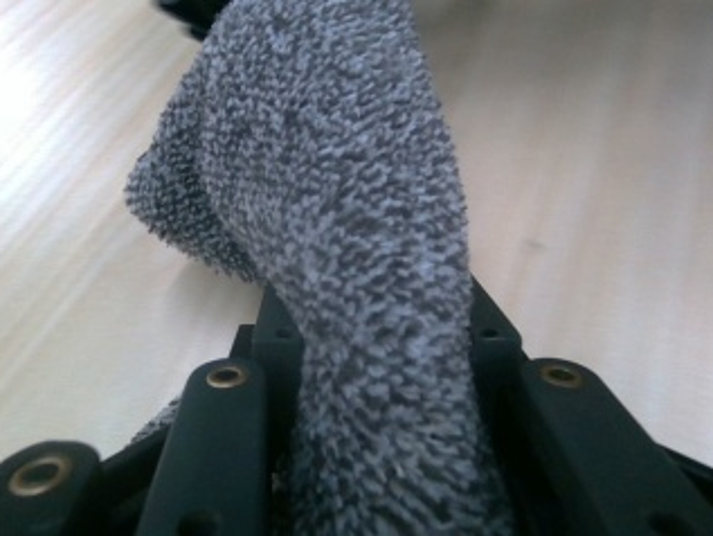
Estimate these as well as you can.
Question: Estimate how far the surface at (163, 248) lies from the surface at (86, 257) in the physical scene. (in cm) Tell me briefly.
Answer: Estimated: 2.3 cm.

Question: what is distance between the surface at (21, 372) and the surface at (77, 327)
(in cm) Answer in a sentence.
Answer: The distance is about 1.8 cm.

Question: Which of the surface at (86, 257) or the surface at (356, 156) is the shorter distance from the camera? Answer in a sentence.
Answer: The surface at (356, 156) is nearer the lens.

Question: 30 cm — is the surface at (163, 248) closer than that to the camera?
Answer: yes

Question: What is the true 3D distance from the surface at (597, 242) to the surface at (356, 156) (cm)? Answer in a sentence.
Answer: They're about 11.7 cm apart.

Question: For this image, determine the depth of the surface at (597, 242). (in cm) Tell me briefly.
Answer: Somewhere near 15.7 cm.

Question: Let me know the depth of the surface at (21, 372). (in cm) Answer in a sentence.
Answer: It's 12.5 cm away.

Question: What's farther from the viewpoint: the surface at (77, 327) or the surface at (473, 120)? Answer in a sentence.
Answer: The surface at (473, 120) sits farther back.

